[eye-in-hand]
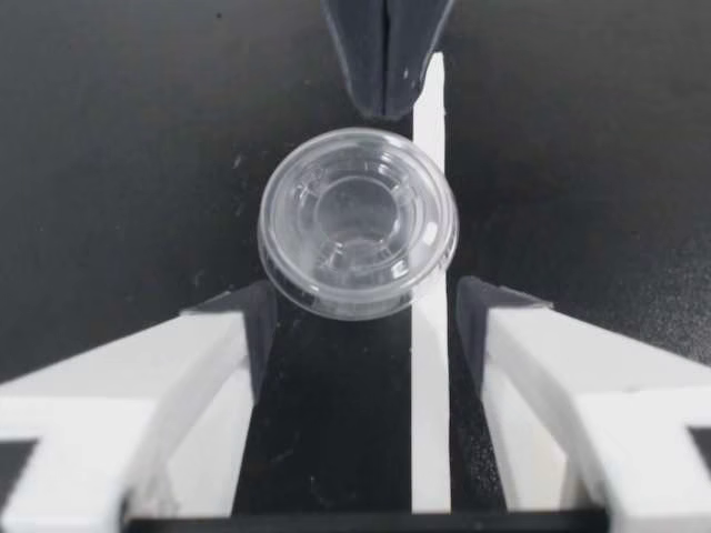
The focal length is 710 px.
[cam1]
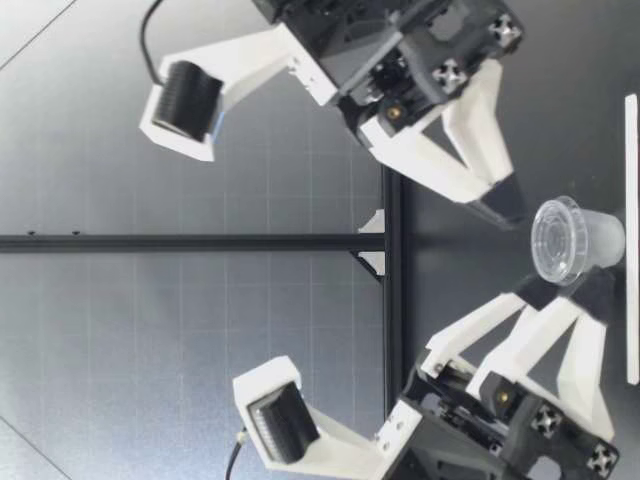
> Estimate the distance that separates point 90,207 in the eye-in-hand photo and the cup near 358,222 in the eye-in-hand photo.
My estimate is 7.4 cm.
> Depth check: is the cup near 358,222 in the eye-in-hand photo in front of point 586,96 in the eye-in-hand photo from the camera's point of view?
Yes.
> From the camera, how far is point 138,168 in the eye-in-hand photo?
19.5 cm from the camera.
